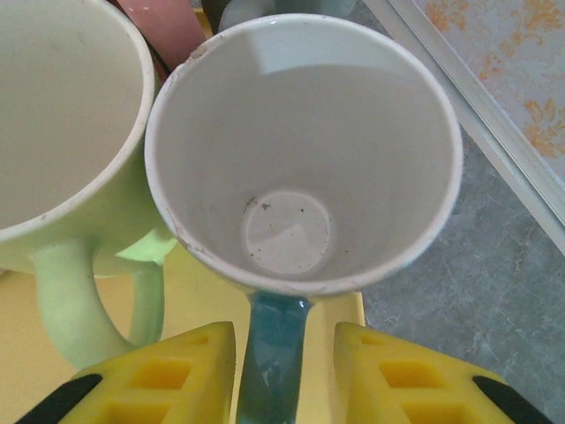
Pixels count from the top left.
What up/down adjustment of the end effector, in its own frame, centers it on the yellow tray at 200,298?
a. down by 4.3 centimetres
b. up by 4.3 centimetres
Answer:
a.
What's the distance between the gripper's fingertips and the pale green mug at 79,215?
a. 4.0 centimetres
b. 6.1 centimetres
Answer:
b.
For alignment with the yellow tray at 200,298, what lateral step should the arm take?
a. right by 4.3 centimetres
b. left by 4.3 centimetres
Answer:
b.
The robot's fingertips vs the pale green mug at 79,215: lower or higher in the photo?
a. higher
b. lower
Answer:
b.
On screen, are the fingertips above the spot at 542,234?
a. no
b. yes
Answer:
a.
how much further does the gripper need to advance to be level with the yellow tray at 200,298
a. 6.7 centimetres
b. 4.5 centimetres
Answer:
a.
